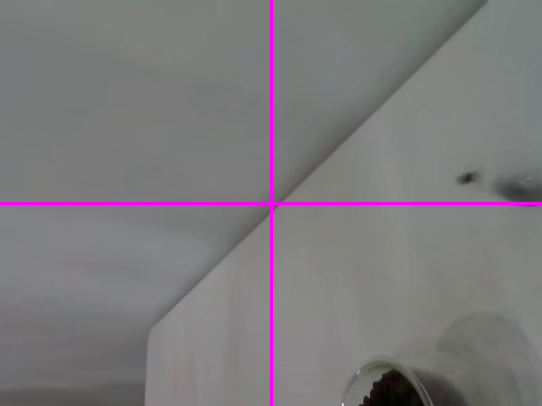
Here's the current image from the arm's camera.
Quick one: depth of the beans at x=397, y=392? 0.292 meters
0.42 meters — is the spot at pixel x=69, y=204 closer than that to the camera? no
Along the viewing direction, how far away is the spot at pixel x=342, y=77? 0.436 meters
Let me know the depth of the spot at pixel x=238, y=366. 0.627 meters
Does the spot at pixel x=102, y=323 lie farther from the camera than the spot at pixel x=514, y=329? yes
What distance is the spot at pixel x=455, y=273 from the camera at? 0.350 meters
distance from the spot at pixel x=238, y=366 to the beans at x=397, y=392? 0.366 meters
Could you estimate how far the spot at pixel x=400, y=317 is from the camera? 0.391 meters
